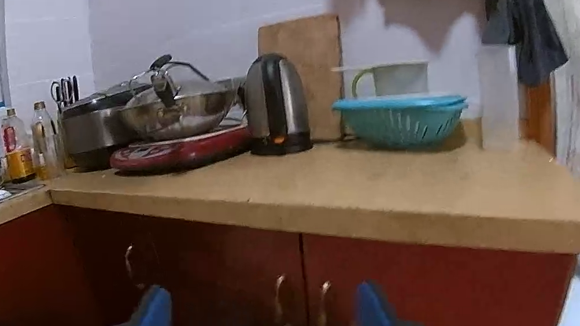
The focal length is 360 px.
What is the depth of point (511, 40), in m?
0.58
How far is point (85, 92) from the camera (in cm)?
146.5
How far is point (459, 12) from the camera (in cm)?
70.1
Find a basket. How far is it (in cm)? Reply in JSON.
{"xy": [381, 121], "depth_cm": 65.9}
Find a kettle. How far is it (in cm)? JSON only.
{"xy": [276, 103], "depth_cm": 74.5}
